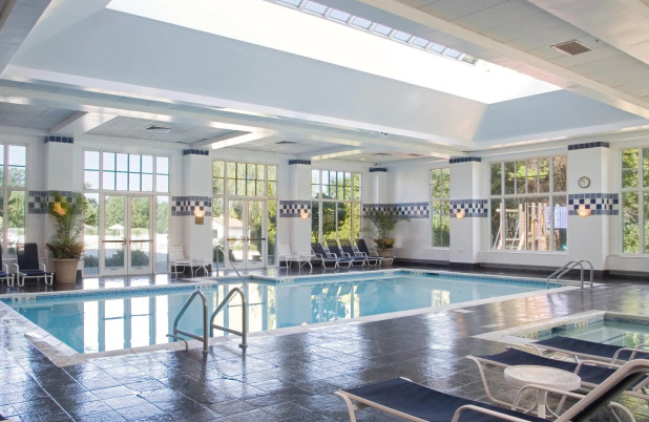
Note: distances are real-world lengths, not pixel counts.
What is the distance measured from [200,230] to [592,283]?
9.11 m

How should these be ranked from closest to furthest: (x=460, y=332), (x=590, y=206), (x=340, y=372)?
(x=340, y=372) < (x=460, y=332) < (x=590, y=206)

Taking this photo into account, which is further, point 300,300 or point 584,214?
point 584,214

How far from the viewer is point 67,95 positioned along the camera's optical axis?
8.72m

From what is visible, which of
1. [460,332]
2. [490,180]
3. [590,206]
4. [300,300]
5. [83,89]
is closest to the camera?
[460,332]

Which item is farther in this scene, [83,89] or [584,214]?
[584,214]

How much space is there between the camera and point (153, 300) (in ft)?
32.9

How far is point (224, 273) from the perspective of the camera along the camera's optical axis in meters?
14.5

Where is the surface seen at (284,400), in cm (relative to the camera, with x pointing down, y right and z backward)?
(138, -30, -405)

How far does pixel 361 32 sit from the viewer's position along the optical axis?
1081 cm

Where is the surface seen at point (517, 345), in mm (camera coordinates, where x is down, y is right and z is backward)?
(1178, 1675, -4958)

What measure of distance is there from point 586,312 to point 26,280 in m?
10.8

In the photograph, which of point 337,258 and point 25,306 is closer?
point 25,306

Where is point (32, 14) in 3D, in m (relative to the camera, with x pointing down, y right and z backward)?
(-1.94, -2.89, -5.36)

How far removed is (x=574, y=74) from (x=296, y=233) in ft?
31.9

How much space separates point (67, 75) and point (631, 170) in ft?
41.5

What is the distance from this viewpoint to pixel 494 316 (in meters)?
7.87

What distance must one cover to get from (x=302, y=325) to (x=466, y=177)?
10.8 meters

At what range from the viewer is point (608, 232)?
45.8ft

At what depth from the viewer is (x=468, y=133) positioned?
577 inches

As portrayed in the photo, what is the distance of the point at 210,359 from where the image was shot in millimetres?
5179

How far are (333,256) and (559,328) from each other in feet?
32.2

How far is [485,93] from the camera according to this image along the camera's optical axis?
13.6m
